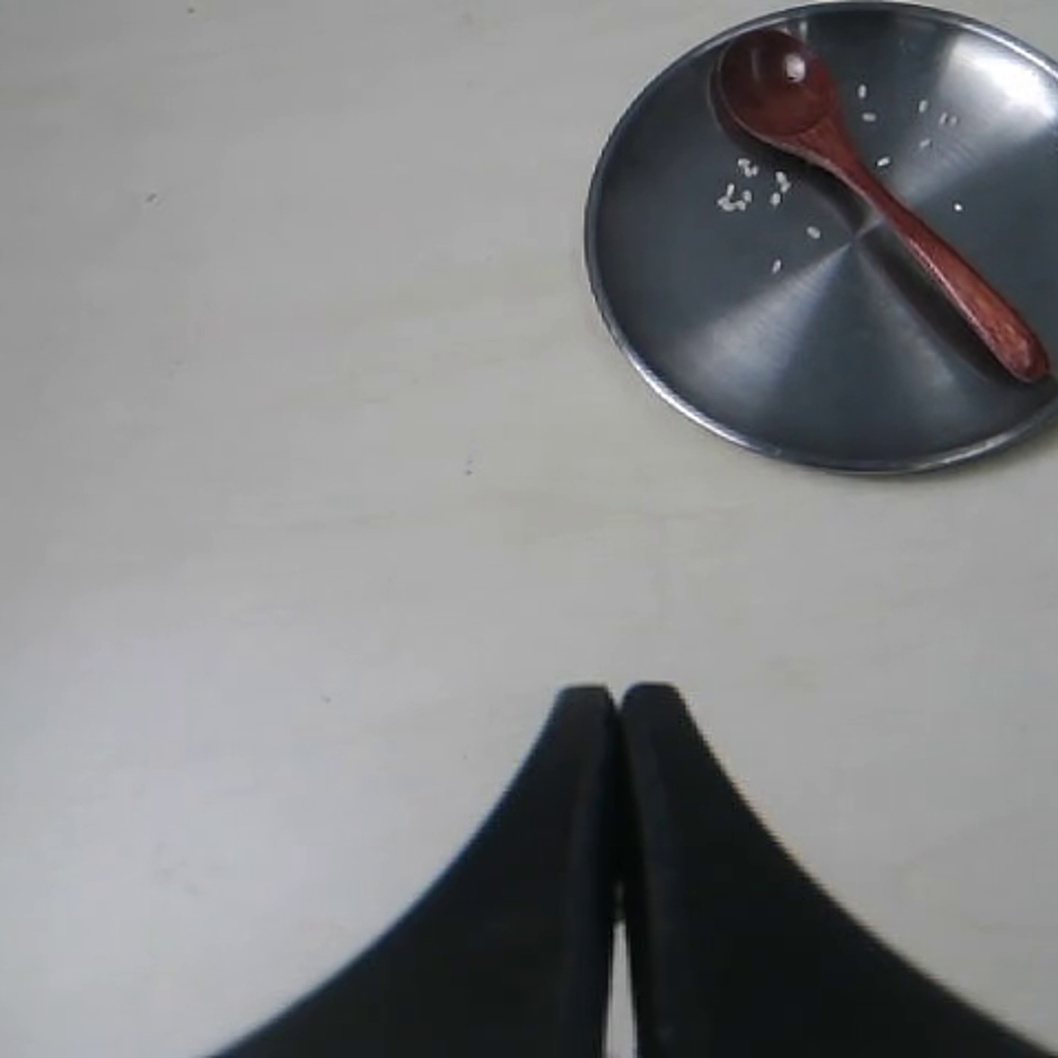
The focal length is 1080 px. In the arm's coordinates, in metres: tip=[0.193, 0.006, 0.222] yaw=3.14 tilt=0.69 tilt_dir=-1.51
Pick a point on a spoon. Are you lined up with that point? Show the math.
Spoon: pixel (776, 87)
Spot straight below the gripper: (646, 820)
Gap right in the picture ≈ 0.056 m
Gap up in the picture ≈ 0.276 m
Picture right, in the arm's axes = (cos(yaw), sin(yaw)) = (cos(3.14), sin(3.14)) = (-1.000, 0.002)
Picture up, in the arm's axes = (-sin(yaw), cos(yaw)) = (-0.002, -1.000)
Move = gap right · picture right + gap up · picture up = 0.056 · (-1.000, 0.002) + 0.276 · (-0.002, -1.000) = (-0.057, -0.276) m
Target = tip + move = (0.193, 0.006) + (-0.057, -0.276) = (0.136, -0.270) m
Distance to move = √((-0.057)² + (-0.276)²) = 0.282 m
Lined up (within 0.02 m)? 0.282 ≥ 0.02, so no
